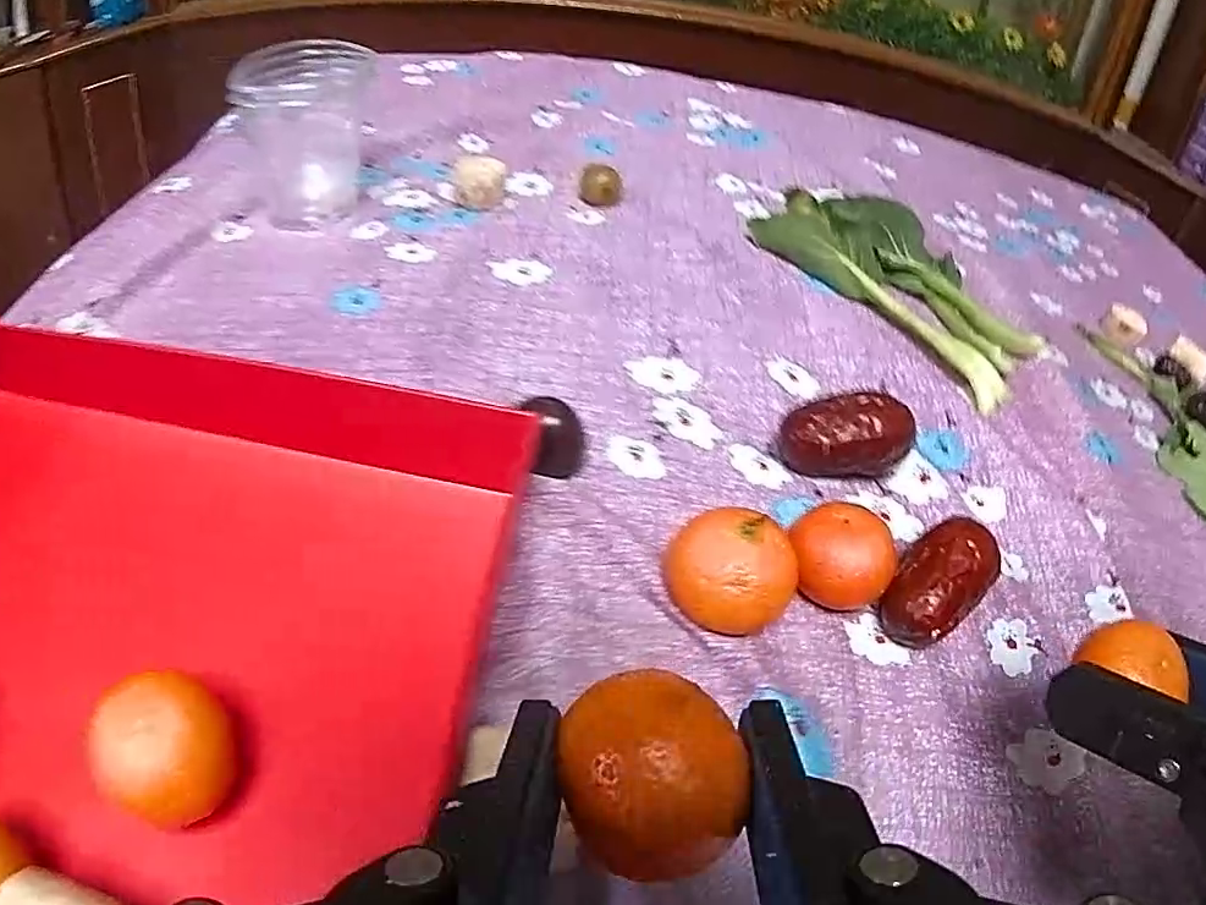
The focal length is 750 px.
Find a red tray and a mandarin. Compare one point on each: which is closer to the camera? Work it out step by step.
Red tray: pixel (226, 387), depth ≈ 20.5 cm
Mandarin: pixel (651, 775), depth ≈ 9.8 cm
Depths: 9.8 < 20.5
Closer to the camera: mandarin
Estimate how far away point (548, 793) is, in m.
0.101
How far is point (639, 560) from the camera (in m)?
0.223
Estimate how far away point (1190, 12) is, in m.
1.006
